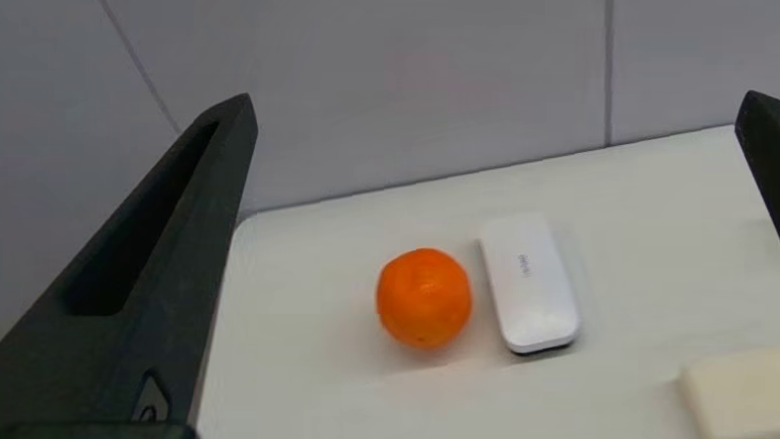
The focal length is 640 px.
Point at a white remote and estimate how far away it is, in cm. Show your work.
Location: (533, 296)
Edges: (492, 291), (566, 273)
Apparent size = sqrt((566 - 492)**2 + (291 - 273)**2) = 76 px
Real size ~ 6.2 cm
Depth = focal length * real size / apparent size = 640 * 6.2 / 76 = 52.2 cm
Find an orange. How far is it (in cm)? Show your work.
Location: (423, 283)
Edges: (423, 248), (423, 348)
Apparent size = 348 - 248 = 100 px
Real size ~ 7.6 cm
Depth = focal length * real size / apparent size = 640 * 7.6 / 100 = 48.6 cm
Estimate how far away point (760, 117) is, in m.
0.114
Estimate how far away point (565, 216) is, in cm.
60.5
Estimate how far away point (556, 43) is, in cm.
57.2
